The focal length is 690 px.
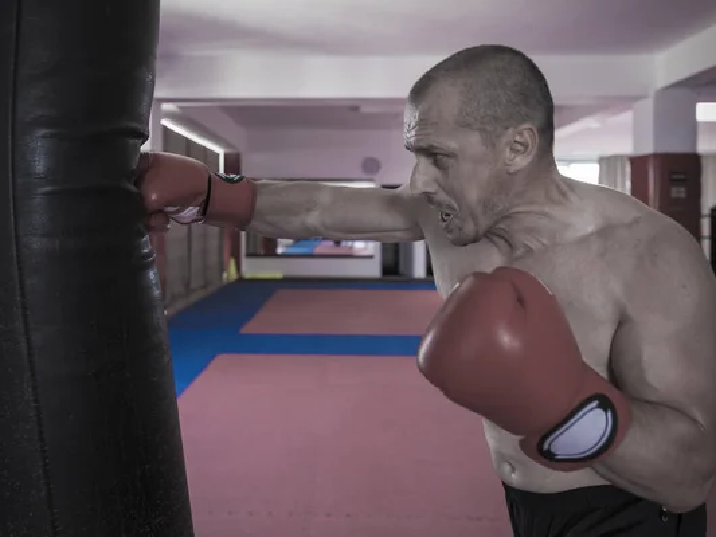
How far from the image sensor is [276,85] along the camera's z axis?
6699 millimetres

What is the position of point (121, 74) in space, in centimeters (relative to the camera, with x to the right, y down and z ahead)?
(-32, -27, 94)

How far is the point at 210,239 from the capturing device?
1052 cm

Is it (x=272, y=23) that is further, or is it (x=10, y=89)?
(x=272, y=23)

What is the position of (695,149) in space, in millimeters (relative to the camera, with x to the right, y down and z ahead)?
(3354, -1183, 6853)

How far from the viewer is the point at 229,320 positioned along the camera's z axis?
753 cm

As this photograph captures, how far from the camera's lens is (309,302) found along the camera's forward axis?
348 inches

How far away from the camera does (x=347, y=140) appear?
39.1ft

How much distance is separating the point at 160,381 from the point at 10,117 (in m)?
0.43

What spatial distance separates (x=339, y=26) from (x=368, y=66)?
1207 mm

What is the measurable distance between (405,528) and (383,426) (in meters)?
1.19

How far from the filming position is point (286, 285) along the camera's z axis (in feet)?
35.9

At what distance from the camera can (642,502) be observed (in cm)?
121

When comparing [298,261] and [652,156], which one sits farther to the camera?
[298,261]

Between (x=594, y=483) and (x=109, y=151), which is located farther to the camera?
(x=594, y=483)

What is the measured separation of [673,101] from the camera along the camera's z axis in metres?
6.77

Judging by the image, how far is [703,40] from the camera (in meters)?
5.85

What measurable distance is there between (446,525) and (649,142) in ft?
18.0

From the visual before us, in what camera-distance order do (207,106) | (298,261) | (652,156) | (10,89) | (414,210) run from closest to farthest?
(10,89), (414,210), (652,156), (207,106), (298,261)

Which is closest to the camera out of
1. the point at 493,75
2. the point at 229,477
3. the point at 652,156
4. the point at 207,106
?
the point at 493,75

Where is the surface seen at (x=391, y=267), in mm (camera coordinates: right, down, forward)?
(615, -12, 12578)

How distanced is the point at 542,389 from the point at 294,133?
1131 centimetres

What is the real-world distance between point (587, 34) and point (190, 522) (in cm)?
575
